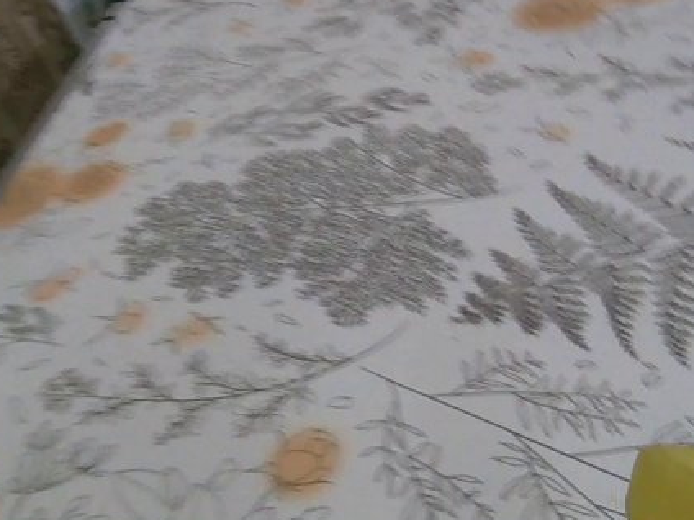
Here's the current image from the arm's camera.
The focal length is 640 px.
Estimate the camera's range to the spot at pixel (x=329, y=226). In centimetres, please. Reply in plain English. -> It's roughly 24.7 cm from the lens.
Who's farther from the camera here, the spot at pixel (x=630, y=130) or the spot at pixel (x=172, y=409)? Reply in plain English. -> That's the spot at pixel (x=630, y=130).
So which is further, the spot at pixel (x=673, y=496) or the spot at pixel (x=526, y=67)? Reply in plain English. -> The spot at pixel (x=526, y=67) is further.
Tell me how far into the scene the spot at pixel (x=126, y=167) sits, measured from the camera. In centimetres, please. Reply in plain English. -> Depth: 30.3 cm.
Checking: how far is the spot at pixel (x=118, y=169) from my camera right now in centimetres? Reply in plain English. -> Close to 30.5 cm.
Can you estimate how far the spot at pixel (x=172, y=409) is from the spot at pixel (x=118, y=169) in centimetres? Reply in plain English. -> My estimate is 14.8 cm.
